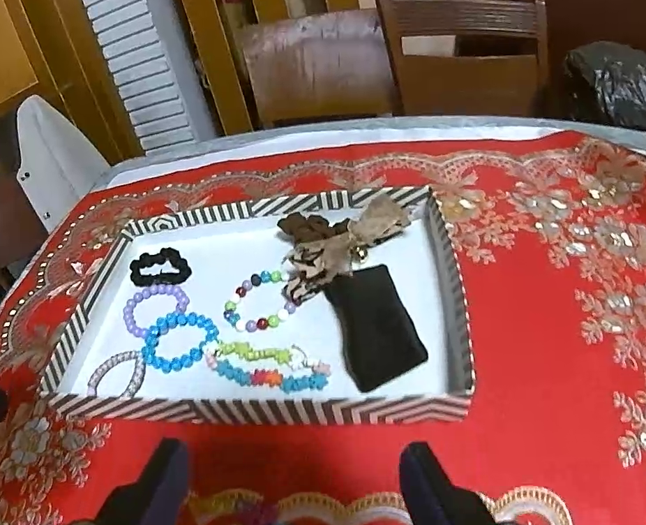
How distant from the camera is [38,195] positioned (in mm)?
911

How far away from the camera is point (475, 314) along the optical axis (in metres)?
0.323

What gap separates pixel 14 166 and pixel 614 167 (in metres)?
1.242

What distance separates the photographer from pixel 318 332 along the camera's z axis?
1.079 feet

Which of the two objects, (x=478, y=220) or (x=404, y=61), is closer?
(x=478, y=220)

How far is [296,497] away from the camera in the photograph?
23.2cm

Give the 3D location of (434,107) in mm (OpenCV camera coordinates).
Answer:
(257, -361, 918)

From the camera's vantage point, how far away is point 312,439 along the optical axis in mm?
262

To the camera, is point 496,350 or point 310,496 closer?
point 310,496

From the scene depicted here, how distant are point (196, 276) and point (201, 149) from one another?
335mm

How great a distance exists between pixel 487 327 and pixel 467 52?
0.891 m

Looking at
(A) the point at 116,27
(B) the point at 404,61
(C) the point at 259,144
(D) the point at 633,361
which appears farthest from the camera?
(A) the point at 116,27

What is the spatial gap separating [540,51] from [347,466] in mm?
990

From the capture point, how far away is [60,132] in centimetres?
87.0

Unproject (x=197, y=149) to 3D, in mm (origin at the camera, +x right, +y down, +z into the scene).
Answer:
(-202, -194, 674)

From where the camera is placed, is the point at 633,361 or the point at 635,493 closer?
the point at 635,493

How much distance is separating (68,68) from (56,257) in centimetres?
81.3

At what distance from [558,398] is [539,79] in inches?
34.65

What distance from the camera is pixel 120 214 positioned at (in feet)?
1.806

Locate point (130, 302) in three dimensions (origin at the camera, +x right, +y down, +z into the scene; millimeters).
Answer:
(-187, 35, 386)

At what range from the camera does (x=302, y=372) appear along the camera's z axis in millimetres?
303

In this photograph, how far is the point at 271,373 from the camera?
0.982ft

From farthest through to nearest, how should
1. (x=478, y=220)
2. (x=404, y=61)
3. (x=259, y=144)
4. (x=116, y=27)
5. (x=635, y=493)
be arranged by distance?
(x=116, y=27) → (x=404, y=61) → (x=259, y=144) → (x=478, y=220) → (x=635, y=493)
